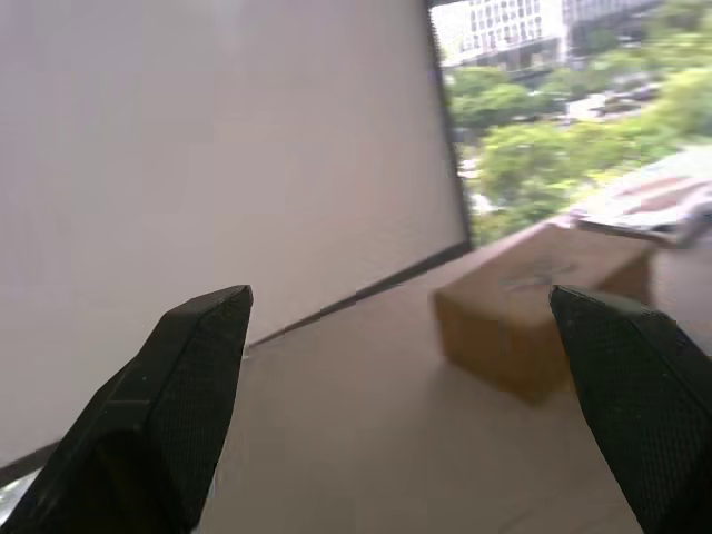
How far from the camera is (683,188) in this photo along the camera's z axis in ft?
2.118

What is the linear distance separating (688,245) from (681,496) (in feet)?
2.082

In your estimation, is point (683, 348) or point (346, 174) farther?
point (346, 174)

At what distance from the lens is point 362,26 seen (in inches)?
30.55

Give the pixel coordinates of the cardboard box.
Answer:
(533, 324)

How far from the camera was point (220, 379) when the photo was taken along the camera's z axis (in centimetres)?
8.2

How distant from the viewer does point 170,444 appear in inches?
2.46

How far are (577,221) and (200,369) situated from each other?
0.723 metres

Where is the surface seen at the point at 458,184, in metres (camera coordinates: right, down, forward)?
(0.222, -0.185, 0.950)

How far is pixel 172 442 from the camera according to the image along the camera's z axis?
0.206 feet

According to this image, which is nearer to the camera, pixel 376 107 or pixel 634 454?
pixel 634 454

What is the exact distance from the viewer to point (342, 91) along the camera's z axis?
784mm

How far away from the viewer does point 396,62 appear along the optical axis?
818 millimetres

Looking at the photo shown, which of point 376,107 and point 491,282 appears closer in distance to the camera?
point 491,282

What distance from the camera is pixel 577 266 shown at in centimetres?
44.2

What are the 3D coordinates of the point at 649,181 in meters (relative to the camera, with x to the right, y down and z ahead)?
(0.477, -0.143, 0.704)

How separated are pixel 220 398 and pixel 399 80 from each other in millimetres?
845

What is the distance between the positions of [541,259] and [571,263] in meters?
0.033
